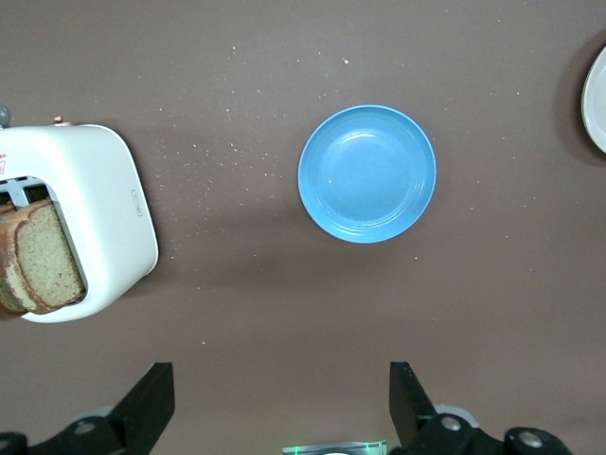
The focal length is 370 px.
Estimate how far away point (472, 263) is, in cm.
58.9
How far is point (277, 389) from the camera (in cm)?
64.6
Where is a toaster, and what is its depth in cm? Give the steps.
Position in the image: (79, 166)
Edge pixels: (60, 126), (96, 312)
Size in the image = √((96 - 60)² + (312 - 126)²) = 189 px
Real size ≈ 21.5 cm
Depth = focal length × real size / size in the image = 370 × 21.5 / 189 = 42.1 cm
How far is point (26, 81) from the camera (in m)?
0.503
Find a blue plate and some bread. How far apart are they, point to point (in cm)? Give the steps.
Blue plate: at (366, 165), depth ≈ 53.8 cm
Bread: at (41, 280), depth ≈ 35.8 cm
Gap in the image plane ≈ 37.8 cm
Depth gap = 53.8 - 35.8 = 18.0 cm
Straight-line distance = √(gap in the image plane² + depth gap²) = √(37.8² + 18.0²) = 41.9 cm
